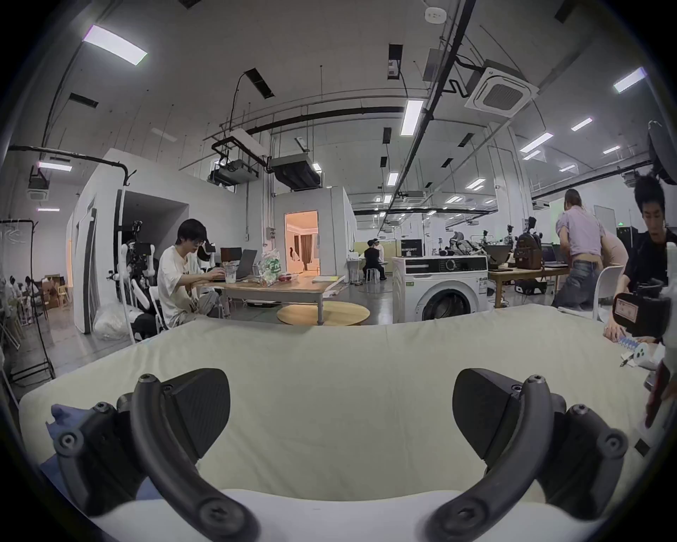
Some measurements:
### The surface at (328, 446) vs the surface at (479, 230): is the first one nearer the camera? Return JSON.
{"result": true}

### Along the viewing direction, how far away is the surface at (472, 256) (centimetres)? Return JSON.
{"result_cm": 111}

### The surface at (407, 251) — depth (centimetres)? Return JSON.
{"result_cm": 726}

### what is distance of the surface at (407, 217) to the camera
(in centimetres) Return JSON.
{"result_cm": 742}

### How far is the surface at (189, 308) located from the surface at (407, 251) (centimetres)? Return JSON.
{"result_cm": 715}

### Compare the depth of the surface at (189, 308) and the surface at (426, 134). Which is farther? Return JSON.
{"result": "surface at (426, 134)"}

### The surface at (328, 446) to the surface at (479, 230), how far (centimetres)? Return JSON.
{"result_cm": 862}

### distance the surface at (407, 217) and the surface at (472, 256)
(in centimetres) Return JSON.
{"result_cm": 687}

